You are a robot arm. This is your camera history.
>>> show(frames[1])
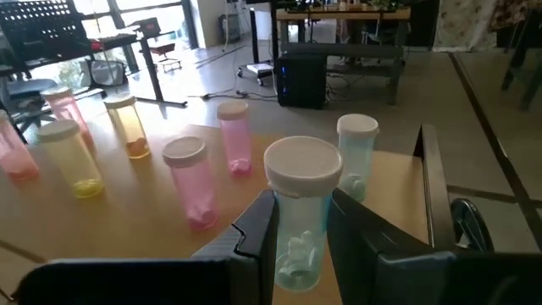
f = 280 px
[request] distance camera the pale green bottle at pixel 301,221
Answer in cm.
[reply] 9.9
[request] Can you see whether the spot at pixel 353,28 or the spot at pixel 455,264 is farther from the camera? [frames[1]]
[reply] spot at pixel 353,28
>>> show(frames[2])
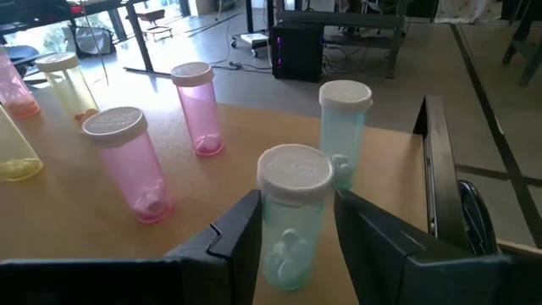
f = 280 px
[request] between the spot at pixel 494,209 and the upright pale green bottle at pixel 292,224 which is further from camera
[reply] spot at pixel 494,209
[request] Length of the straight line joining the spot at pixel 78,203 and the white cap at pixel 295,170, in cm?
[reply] 15.4
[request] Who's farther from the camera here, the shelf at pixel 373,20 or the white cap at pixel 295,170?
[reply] shelf
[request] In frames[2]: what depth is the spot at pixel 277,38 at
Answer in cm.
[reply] 253.6
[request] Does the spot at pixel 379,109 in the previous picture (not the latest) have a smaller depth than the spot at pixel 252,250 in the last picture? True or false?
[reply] False.
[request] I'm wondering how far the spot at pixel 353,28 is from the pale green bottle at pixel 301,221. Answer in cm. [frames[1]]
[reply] 382.4
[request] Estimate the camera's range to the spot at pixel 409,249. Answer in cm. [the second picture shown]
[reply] 6.2
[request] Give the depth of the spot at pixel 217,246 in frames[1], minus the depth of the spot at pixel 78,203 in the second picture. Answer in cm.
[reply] -10.8
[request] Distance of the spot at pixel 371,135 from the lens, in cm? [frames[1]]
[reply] 17.5
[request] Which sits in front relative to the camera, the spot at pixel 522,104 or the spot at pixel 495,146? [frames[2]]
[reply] spot at pixel 495,146
